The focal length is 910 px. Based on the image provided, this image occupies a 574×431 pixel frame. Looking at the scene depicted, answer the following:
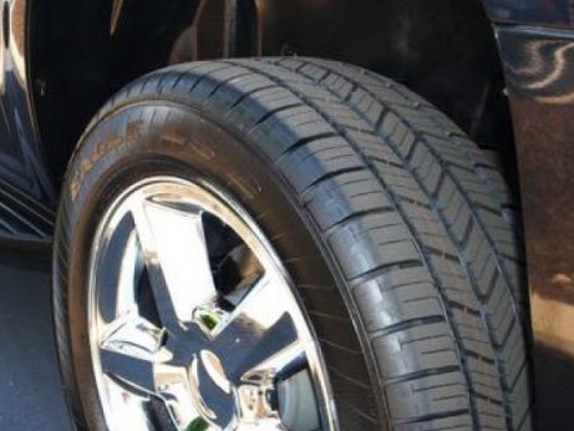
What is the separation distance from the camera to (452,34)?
1.65m

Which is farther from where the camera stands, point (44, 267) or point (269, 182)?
point (44, 267)

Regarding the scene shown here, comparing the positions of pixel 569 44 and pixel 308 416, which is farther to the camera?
pixel 308 416

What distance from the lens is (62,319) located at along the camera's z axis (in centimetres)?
180

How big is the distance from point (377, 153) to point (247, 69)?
0.94 feet

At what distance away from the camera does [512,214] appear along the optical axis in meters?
1.28

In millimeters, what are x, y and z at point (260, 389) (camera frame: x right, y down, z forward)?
(-41, 275, 1435)

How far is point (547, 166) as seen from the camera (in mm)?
1045

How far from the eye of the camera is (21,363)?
2.53 metres

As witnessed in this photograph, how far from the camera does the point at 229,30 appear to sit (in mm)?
1928

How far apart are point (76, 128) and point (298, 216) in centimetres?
104

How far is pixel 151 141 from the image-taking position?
4.70ft

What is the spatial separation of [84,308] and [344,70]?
68 cm

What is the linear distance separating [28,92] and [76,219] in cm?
41

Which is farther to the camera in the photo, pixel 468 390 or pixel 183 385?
pixel 183 385

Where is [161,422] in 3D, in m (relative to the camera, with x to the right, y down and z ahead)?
(-0.25, 0.41, 1.76)

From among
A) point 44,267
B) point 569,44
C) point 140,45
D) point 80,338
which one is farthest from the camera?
point 44,267

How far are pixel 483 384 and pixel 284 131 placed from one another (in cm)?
42

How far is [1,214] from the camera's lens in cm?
227

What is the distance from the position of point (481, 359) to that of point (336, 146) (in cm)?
33

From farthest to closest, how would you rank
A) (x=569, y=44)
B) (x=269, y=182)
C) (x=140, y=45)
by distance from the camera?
(x=140, y=45) > (x=269, y=182) > (x=569, y=44)

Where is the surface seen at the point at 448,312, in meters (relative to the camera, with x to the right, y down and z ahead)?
(0.20, 0.12, 1.15)

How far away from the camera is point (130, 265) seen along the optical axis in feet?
5.48
